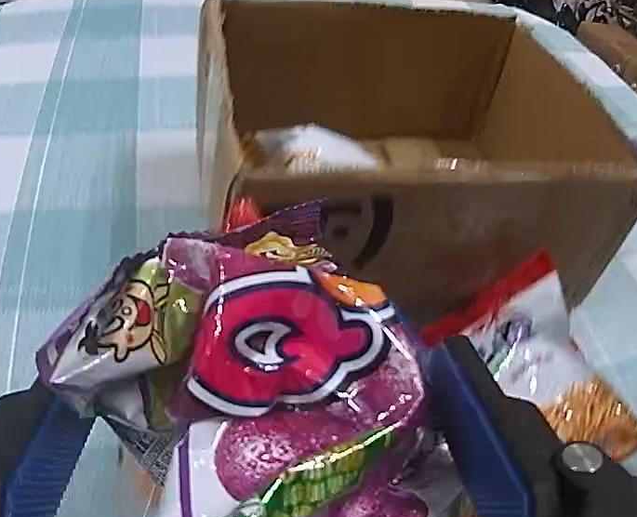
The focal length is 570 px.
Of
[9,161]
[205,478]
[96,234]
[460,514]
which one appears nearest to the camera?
[205,478]

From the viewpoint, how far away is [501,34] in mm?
331

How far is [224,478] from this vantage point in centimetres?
7.4

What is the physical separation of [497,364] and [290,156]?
0.443 feet

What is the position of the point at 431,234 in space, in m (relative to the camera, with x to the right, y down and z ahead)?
(0.045, -0.009, 0.226)

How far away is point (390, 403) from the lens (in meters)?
0.087

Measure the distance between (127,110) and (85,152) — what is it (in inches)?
2.23

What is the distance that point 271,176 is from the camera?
0.191 metres

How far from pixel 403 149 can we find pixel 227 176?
0.638 feet

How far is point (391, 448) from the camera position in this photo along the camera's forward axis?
3.38 inches

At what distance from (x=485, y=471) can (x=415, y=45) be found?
295mm

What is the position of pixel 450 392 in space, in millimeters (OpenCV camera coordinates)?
(24, 25, 100)

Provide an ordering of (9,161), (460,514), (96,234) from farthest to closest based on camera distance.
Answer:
1. (9,161)
2. (96,234)
3. (460,514)

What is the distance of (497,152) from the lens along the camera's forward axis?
14.47 inches

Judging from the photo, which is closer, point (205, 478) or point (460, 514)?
point (205, 478)

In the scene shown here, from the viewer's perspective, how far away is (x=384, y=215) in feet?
0.698

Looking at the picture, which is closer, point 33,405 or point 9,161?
point 33,405

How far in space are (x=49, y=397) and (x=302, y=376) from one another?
0.041 metres

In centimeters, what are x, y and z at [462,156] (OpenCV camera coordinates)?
(10.0, -6.8, 38.2)

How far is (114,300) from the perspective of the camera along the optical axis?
0.275 feet

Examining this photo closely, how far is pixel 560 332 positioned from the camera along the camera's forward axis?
0.216 meters

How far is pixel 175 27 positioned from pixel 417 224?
36.9 centimetres

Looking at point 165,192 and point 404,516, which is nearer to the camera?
point 404,516
